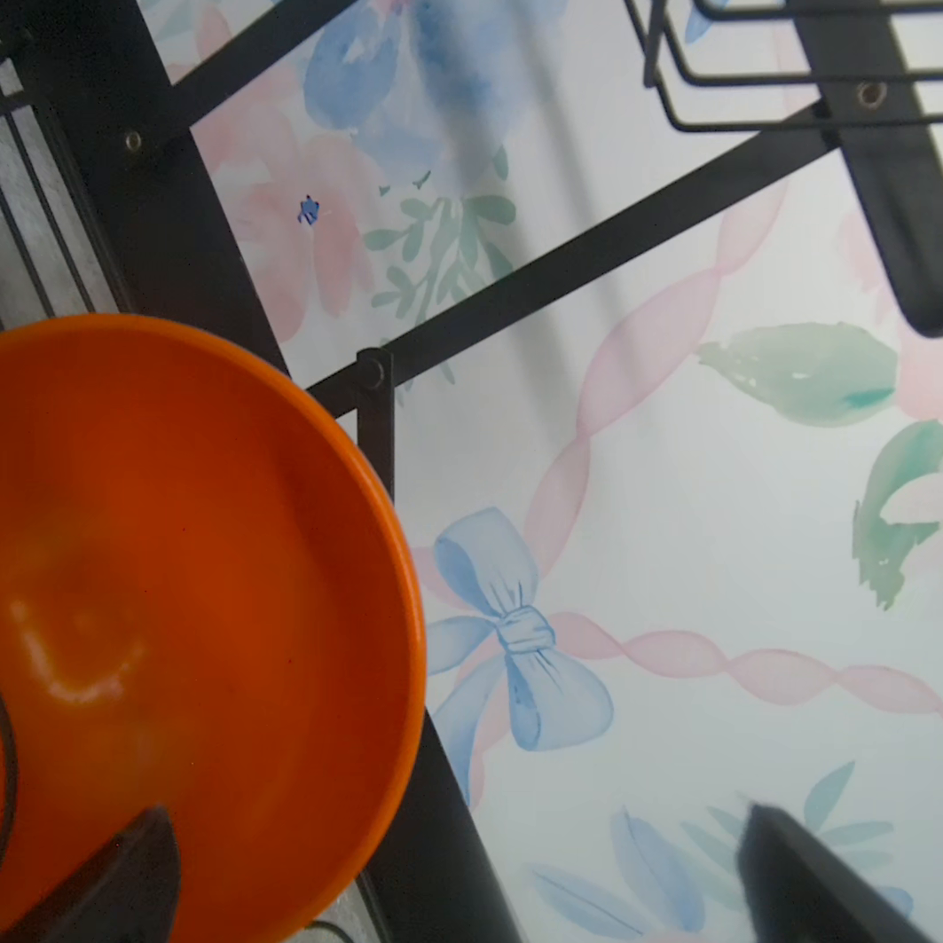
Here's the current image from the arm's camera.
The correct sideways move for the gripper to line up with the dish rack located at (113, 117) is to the left.
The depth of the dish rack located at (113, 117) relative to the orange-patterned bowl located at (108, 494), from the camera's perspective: farther.
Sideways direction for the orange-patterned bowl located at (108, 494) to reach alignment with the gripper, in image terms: right.
